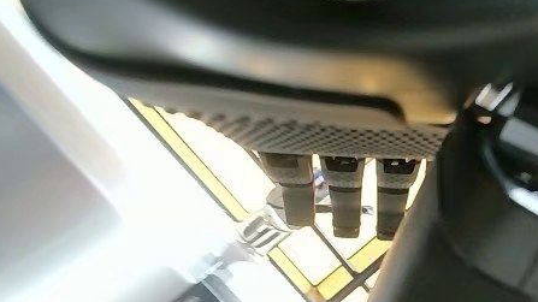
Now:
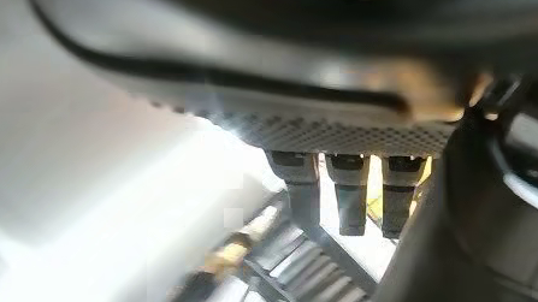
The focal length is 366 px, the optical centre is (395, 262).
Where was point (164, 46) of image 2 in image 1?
on the gripper
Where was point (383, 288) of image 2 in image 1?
on the gripper
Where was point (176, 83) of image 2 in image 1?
on the gripper
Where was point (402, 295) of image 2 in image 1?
on the gripper
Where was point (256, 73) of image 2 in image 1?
on the gripper
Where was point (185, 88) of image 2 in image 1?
on the gripper
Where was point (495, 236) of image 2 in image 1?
on the gripper
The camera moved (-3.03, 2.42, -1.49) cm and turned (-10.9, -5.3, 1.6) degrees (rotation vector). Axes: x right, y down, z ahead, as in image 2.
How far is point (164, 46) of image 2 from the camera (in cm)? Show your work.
Same point in image 1: it moves with the camera, so can't triangulate
Estimated depth ≈ 4.5 cm
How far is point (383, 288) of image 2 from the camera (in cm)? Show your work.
Same point in image 1: it moves with the camera, so can't triangulate
Estimated depth ≈ 7.1 cm
